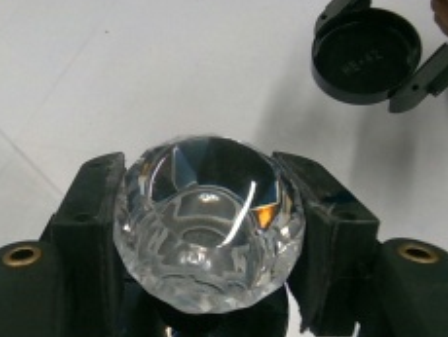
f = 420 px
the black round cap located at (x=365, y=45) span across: 52 millimetres
